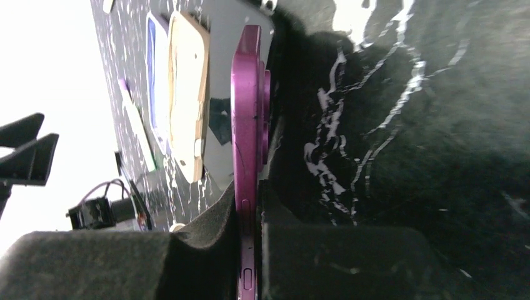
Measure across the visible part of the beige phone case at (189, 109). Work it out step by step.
Actual size ≈ 15.8 cm
Edge pixels: (189, 15), (189, 182)
Size in the image = 182 - 15 = 167 px
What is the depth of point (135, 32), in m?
0.39
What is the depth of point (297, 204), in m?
0.16
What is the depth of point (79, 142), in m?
0.84
